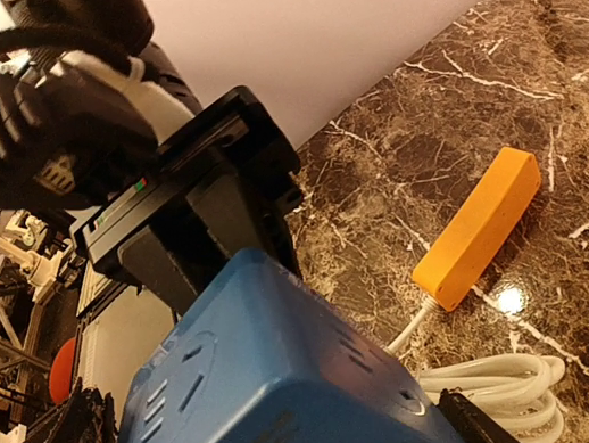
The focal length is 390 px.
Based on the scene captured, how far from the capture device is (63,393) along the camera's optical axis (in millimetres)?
1412

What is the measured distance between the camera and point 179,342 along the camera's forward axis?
3.66 inches

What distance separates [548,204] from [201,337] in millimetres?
352

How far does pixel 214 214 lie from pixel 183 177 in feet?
0.065

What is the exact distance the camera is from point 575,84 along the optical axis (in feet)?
1.156

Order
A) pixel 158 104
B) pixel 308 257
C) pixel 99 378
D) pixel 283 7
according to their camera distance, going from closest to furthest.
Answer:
pixel 158 104, pixel 308 257, pixel 283 7, pixel 99 378

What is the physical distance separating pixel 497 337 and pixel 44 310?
161.85 inches

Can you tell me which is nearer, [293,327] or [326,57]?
[293,327]

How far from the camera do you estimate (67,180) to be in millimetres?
87

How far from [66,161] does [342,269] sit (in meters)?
0.384

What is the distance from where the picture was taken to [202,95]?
590 mm

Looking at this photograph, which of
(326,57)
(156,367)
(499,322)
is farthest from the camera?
(326,57)

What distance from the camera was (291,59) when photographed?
1.926 ft

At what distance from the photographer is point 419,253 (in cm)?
38.7

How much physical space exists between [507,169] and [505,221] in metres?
0.046

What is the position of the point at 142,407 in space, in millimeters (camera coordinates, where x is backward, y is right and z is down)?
(-82, -36, 45)

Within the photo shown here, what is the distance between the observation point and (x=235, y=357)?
0.062 m

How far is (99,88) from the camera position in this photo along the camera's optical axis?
0.286 feet

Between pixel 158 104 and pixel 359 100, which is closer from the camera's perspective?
pixel 158 104

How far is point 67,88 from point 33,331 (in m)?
3.981

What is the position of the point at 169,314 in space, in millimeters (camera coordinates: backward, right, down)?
(-612, -206, 155)

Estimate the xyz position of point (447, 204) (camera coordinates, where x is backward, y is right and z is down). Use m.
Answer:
(-0.396, 0.163, -0.018)

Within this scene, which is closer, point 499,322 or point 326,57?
point 499,322
